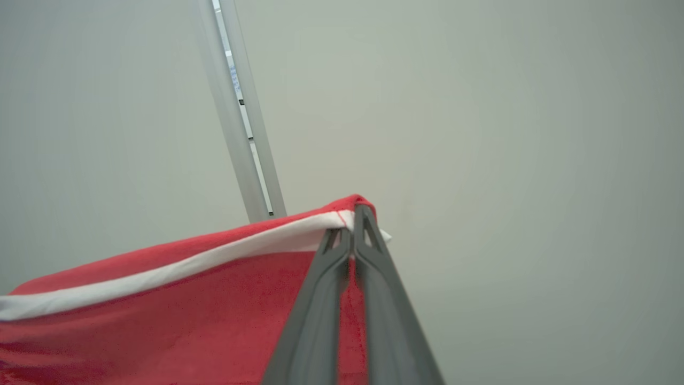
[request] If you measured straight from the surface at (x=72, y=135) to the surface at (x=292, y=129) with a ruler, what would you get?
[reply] 43.5 centimeters.
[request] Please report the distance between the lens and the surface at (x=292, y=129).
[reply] 41.6 centimeters.
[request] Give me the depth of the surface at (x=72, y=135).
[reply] 47.3 centimeters.
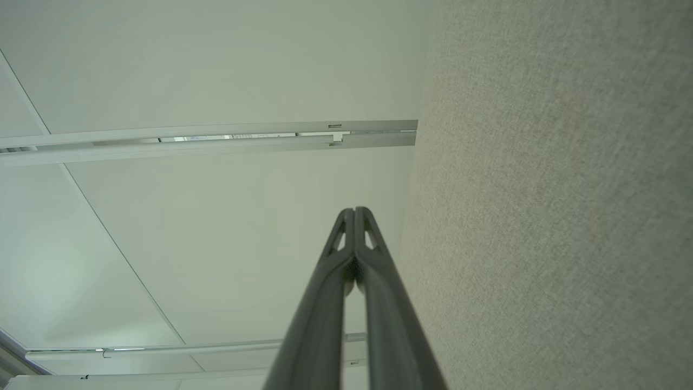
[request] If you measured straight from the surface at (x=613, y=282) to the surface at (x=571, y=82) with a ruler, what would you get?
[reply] 10.2 centimeters.
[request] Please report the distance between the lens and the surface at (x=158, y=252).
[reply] 83.0 centimeters.
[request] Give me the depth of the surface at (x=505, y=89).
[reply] 18.6 centimeters.
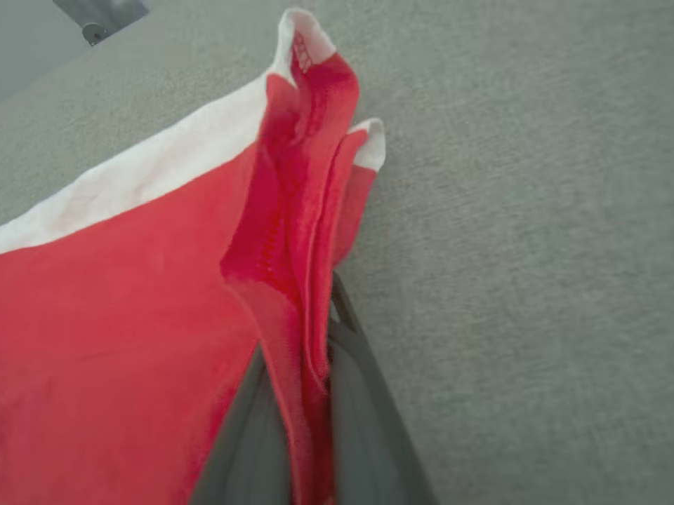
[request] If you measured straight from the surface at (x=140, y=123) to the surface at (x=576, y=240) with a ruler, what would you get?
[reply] 19.7 centimeters.
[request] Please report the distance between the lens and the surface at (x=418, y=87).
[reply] 14.2 centimeters.
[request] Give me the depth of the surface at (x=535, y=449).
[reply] 10.9 centimeters.
